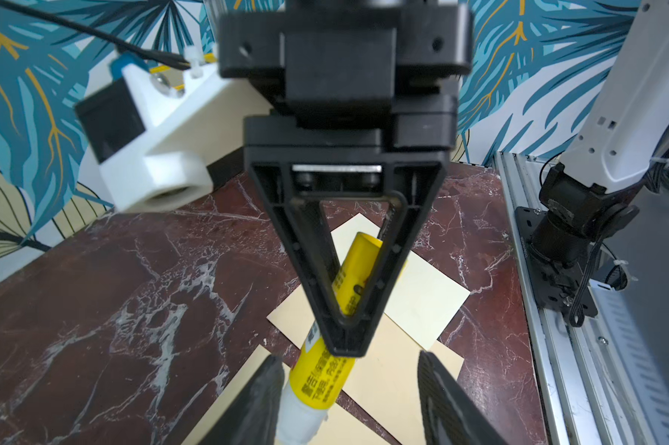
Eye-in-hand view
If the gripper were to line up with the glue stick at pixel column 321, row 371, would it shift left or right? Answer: With respect to the fingers, the glue stick at pixel column 321, row 371 is located on the left.
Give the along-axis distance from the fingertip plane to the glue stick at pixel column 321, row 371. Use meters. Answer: The axial distance from the jaws to the glue stick at pixel column 321, row 371 is 0.006 meters.
